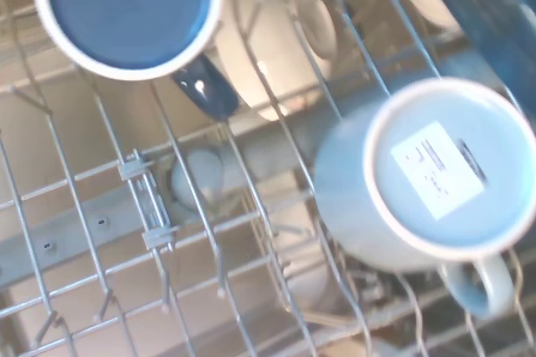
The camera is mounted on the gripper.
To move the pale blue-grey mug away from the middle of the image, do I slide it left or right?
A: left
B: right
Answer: B: right
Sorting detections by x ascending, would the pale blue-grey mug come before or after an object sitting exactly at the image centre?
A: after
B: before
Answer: A: after
